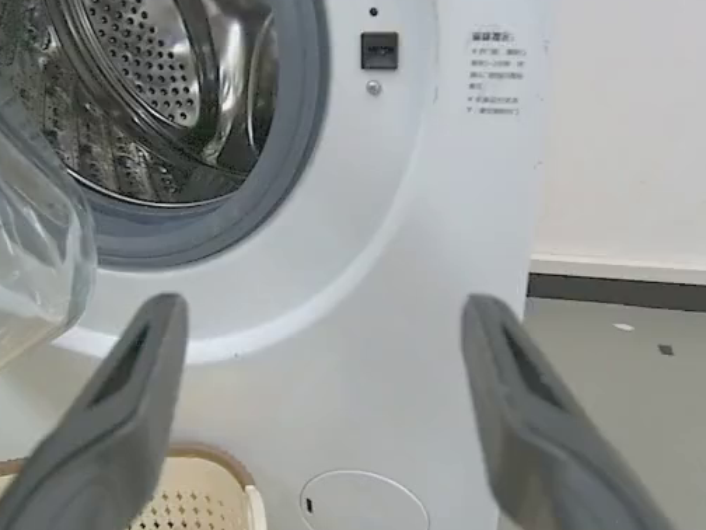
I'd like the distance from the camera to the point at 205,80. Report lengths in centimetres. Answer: 84.7 cm
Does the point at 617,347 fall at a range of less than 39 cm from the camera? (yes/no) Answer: no
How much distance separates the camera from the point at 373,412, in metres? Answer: 0.536 m
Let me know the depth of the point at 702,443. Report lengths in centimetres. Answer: 78.8 cm
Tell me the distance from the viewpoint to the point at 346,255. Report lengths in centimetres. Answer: 48.7 cm
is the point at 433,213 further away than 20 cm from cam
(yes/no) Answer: yes
